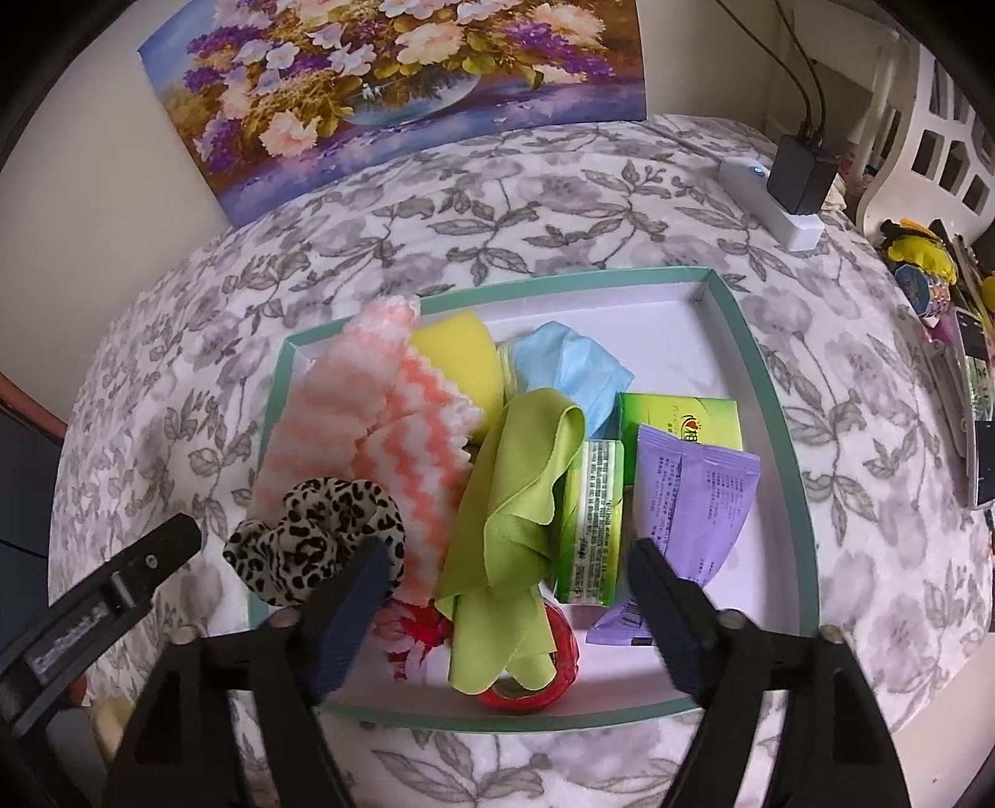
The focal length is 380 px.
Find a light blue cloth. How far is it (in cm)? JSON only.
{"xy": [554, 357], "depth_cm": 18.2}
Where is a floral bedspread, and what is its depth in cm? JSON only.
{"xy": [319, 268], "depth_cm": 30.1}
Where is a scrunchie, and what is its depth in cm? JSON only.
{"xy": [281, 562], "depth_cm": 11.5}
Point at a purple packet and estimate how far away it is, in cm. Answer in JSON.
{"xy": [692, 492], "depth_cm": 14.5}
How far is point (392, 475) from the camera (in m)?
0.155
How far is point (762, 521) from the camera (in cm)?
16.5
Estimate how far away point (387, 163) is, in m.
0.366
